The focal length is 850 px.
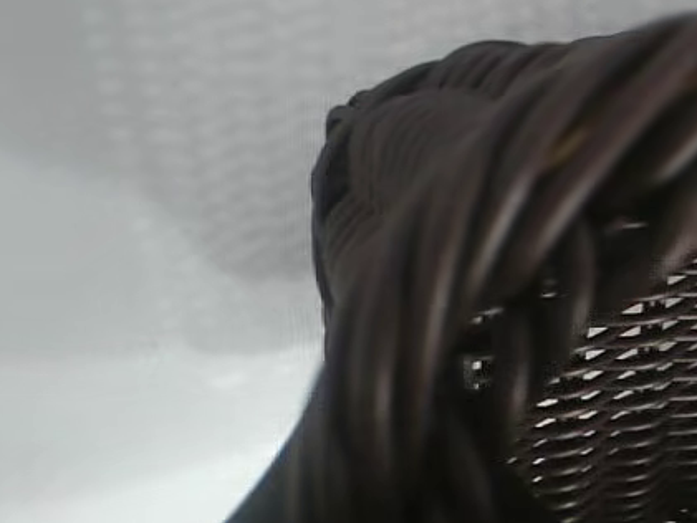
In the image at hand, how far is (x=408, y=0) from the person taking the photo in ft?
0.863

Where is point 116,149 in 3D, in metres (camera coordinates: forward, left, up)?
(0.243, 0.064, 0.031)

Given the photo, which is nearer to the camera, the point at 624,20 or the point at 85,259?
the point at 85,259

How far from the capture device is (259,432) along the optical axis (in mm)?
279

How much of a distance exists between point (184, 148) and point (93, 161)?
2.5 centimetres

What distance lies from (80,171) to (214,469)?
102 millimetres

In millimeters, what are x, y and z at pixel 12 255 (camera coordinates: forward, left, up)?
(240, 91, 2)

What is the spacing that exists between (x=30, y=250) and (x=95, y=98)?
4.5cm

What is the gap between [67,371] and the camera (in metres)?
0.252

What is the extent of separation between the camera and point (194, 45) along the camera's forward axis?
24.3 cm

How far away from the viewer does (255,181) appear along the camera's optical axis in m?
0.259

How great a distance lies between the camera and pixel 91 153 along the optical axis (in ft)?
0.790

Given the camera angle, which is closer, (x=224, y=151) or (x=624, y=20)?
(x=224, y=151)

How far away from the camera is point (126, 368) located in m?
0.258

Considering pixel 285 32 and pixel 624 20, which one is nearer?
pixel 285 32

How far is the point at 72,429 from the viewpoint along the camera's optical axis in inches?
10.11

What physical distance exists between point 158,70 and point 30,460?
0.388ft

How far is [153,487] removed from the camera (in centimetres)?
26.9

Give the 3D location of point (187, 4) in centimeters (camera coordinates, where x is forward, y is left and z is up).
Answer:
(24.0, 4.4, 7.1)

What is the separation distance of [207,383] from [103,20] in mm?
110
